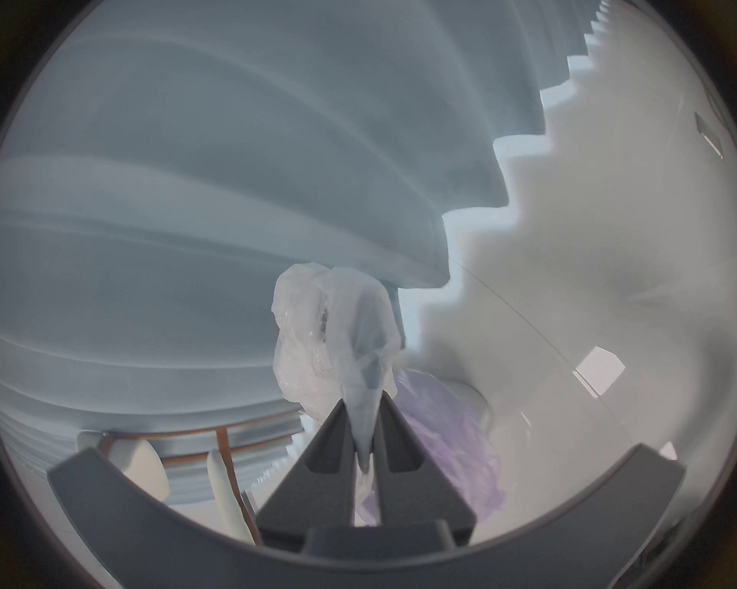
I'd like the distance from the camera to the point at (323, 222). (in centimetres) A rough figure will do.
16 centimetres.
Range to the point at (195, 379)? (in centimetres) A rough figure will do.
27 centimetres.
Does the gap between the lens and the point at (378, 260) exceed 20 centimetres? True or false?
True.
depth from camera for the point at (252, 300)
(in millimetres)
231 millimetres.
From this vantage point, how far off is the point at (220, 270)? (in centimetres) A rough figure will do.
21 centimetres.
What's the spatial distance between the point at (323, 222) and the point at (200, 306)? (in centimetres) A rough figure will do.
17 centimetres.
